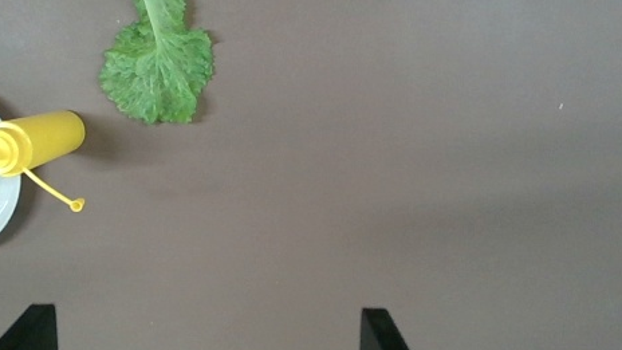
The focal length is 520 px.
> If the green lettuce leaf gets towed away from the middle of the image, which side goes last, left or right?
Right
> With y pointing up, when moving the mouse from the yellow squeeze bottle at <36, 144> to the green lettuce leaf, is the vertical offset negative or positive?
Positive
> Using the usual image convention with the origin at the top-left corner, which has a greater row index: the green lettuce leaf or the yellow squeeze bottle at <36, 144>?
The yellow squeeze bottle
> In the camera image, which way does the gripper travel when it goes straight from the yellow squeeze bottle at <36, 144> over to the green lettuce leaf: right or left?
Right
